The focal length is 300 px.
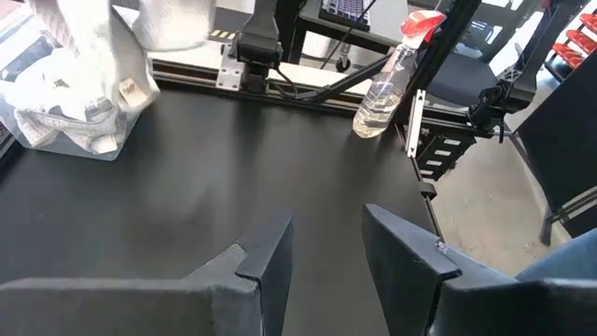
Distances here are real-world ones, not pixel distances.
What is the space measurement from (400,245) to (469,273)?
0.018 m

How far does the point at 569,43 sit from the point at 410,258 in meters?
3.961

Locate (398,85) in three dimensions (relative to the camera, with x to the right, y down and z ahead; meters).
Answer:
(0.202, -0.177, 0.623)

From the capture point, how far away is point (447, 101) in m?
1.520

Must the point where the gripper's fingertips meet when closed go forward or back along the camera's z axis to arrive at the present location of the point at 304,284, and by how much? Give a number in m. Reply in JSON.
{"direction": "forward", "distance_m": 0.338}

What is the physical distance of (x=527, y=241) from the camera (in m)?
1.655

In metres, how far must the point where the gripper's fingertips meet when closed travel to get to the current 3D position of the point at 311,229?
0.406

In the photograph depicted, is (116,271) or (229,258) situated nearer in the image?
(229,258)

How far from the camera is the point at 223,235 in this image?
466 mm

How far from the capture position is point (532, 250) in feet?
5.309

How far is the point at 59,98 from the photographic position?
403mm

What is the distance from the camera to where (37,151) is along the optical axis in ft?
1.582

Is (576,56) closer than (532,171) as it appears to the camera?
No

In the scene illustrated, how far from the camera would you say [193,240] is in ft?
1.481

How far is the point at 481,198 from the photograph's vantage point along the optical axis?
1781mm

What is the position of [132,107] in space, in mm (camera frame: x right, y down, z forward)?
(-292, -110, 522)

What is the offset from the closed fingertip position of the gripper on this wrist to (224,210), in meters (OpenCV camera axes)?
(-0.135, 0.045, 0.384)

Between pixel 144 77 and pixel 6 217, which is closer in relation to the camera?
pixel 6 217

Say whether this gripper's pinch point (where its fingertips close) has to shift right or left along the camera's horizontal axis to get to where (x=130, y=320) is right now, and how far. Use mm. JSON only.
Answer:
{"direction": "left", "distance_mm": 30}

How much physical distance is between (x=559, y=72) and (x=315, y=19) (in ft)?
10.462

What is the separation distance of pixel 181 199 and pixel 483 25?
1.886 metres

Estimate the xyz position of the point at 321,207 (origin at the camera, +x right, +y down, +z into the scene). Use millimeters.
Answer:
(36, 65, 540)

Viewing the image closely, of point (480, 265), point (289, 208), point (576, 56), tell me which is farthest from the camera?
point (576, 56)

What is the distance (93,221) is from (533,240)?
204.2 cm

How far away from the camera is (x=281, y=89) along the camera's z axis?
2.232ft

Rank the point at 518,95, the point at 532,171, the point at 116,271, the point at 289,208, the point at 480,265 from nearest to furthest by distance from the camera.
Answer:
the point at 480,265 < the point at 116,271 < the point at 289,208 < the point at 518,95 < the point at 532,171

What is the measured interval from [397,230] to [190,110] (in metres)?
0.606
